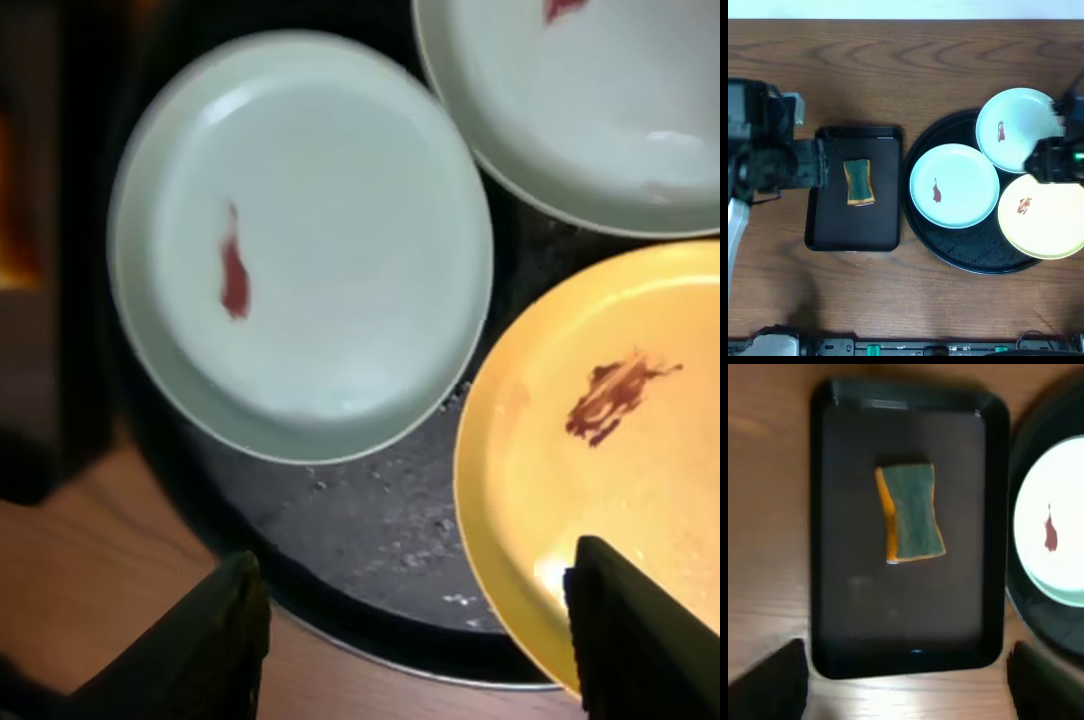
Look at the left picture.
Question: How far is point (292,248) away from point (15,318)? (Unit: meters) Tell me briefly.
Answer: Straight-line distance, point (292,248) to point (15,318): 0.181 meters.

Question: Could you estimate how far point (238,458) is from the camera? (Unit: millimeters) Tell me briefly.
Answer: In camera coordinates, point (238,458) has a depth of 331 millimeters.

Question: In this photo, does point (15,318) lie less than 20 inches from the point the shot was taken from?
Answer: Yep.

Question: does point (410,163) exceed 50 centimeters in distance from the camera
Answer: Nope.

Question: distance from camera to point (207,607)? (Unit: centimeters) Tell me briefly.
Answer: The distance from the camera to point (207,607) is 7.6 centimeters.

